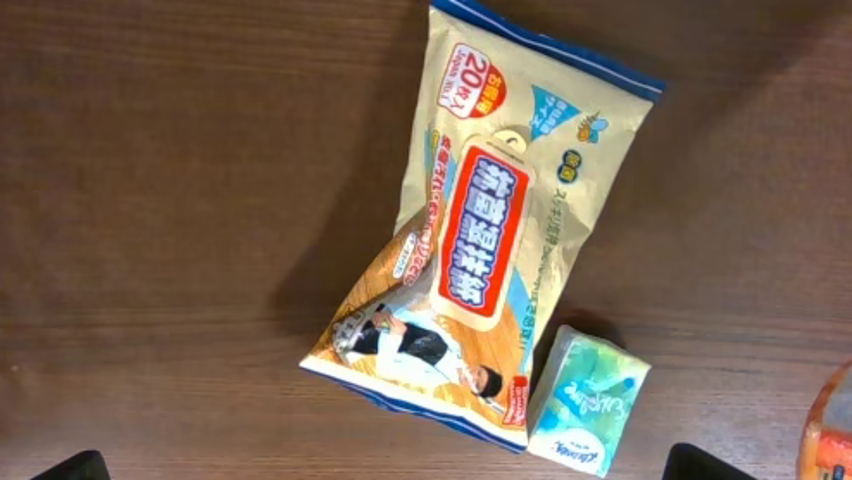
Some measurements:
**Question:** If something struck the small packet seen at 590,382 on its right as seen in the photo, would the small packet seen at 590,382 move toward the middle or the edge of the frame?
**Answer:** The middle

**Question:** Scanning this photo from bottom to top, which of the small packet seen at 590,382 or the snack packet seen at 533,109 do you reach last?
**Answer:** The snack packet

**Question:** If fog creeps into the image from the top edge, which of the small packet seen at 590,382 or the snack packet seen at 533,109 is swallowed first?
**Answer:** The snack packet

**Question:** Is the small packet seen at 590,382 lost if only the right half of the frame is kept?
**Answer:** No

